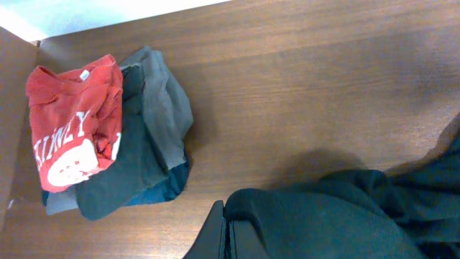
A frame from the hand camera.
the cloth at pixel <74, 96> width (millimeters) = 141
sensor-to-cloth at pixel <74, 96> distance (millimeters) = 367
